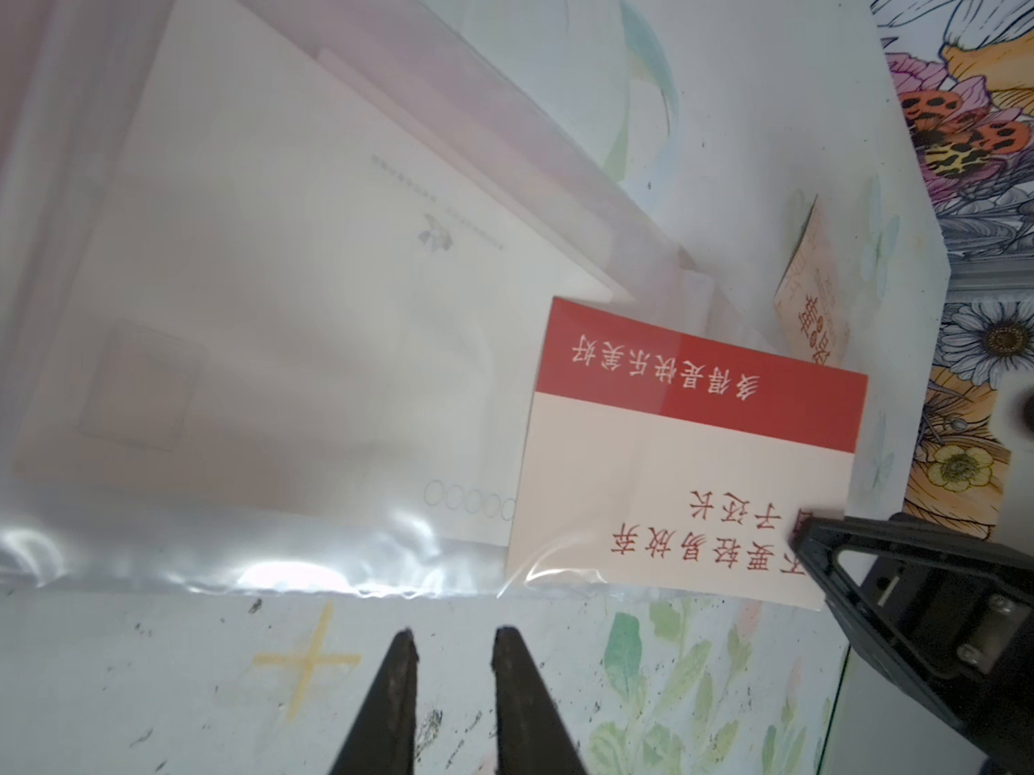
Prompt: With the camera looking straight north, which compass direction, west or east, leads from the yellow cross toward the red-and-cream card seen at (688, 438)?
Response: East.

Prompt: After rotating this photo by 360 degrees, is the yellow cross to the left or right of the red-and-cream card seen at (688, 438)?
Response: Left.

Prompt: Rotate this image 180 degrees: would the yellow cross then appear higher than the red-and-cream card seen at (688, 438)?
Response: Yes.

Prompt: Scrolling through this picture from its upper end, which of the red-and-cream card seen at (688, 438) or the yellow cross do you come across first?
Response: The red-and-cream card.

